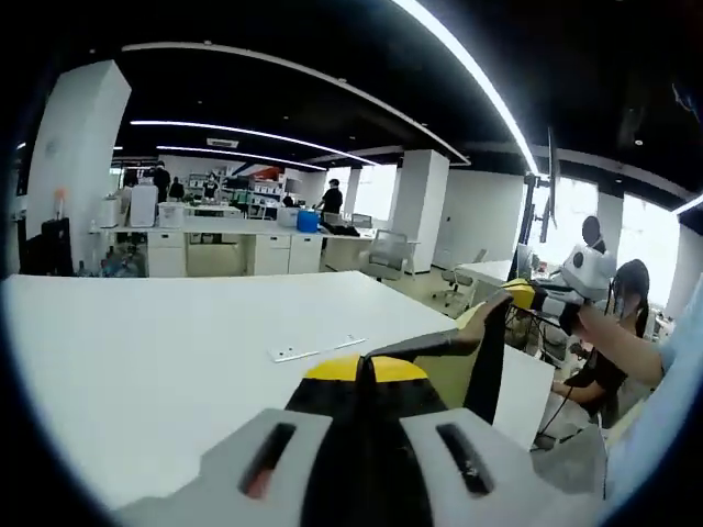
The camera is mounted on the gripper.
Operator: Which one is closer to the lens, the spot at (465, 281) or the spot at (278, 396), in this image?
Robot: The spot at (278, 396).
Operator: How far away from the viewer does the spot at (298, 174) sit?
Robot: Somewhere near 5.90 metres.
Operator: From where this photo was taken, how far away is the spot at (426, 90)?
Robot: I'd say 2.35 metres.
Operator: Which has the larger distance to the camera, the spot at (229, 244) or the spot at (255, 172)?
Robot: The spot at (255, 172), I'd say.
